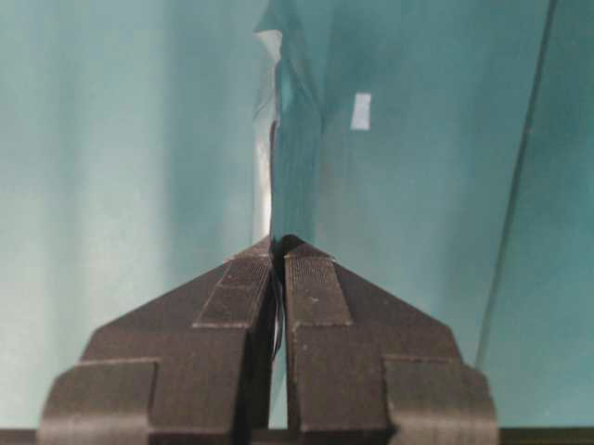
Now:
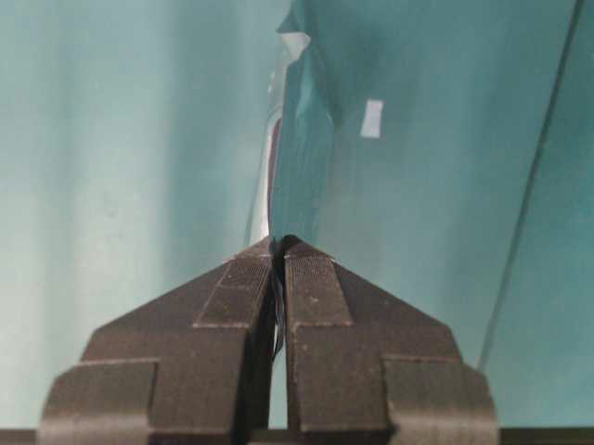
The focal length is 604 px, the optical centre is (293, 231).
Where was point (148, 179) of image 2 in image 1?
[146, 178]
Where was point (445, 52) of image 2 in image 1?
[429, 46]
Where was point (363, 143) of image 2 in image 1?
[354, 135]
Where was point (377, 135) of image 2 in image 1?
[367, 127]
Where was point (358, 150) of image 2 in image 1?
[349, 144]
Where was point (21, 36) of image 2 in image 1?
[22, 44]
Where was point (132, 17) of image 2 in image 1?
[126, 22]
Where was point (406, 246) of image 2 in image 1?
[400, 237]
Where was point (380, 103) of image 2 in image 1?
[368, 96]
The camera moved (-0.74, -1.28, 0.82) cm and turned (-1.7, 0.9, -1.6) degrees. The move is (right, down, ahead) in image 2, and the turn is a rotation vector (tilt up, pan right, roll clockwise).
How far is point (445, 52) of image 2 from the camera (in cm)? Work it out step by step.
In image 1: (429, 46)
Lens distortion: small
Corrected for the turn = (429, 46) rotated by (1.7, -0.9, 1.6) degrees = (426, 31)
Shift in y = 31 - 52 = -21 px
Pixels from centre = 31 - 231 = -200 px
Depth = (focal length * move down - pixels from centre * move ahead) / shift = (604 * (-1.28) - (-200) * 0.82) / (-21) = (-773.12 - (-164)) / (-21) = -609.12 / (-21) = 29.0 cm
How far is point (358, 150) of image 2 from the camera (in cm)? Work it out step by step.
In image 1: (349, 144)
Lens distortion: small
Corrected for the turn = (349, 144) rotated by (1.7, -0.9, 1.6) degrees = (342, 127)
Shift in y = 127 - 150 = -23 px
Pixels from centre = 127 - 231 = -104 px
Depth = (focal length * move down - pixels from centre * move ahead) / shift = (604 * (-1.28) - (-104) * 0.82) / (-23) = (-773.12 - (-85.28)) / (-23) = -687.84 / (-23) = 29.9 cm
